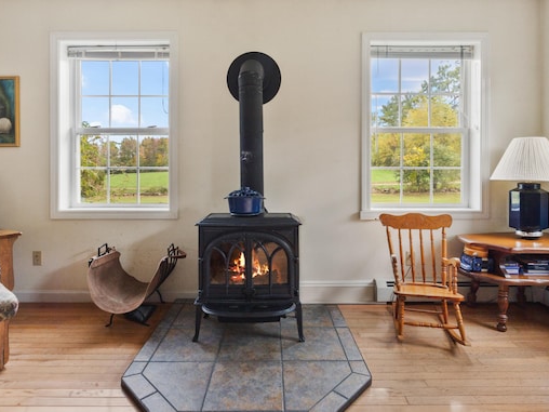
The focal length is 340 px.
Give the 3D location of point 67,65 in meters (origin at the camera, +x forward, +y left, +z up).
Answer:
(2.72, 1.77, 1.20)

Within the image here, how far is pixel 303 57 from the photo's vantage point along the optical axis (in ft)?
9.02

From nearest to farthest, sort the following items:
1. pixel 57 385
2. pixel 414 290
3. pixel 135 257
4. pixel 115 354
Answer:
1. pixel 57 385
2. pixel 115 354
3. pixel 414 290
4. pixel 135 257

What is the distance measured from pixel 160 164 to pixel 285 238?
4.65 feet

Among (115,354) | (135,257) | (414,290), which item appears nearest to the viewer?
(115,354)

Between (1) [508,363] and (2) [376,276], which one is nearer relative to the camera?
(1) [508,363]

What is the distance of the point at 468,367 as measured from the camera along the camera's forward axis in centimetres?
194

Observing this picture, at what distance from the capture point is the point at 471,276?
8.27 ft

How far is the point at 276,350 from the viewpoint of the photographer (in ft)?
6.47

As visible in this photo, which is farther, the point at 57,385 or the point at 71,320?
the point at 71,320

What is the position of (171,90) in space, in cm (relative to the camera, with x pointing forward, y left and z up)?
(268, 85, 95)

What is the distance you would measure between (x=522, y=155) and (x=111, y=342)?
3.11m

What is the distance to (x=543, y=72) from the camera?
2893 millimetres

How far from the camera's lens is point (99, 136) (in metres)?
2.82

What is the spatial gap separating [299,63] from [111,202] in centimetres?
199

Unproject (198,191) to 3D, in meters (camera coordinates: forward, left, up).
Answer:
(2.74, 0.64, 0.12)

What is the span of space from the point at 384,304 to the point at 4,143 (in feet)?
11.2

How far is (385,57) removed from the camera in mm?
2903

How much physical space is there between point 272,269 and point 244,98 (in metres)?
1.17

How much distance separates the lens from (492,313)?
271cm

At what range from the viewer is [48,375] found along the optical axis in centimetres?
170

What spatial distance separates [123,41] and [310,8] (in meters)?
1.55

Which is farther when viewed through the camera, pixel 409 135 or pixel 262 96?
pixel 409 135
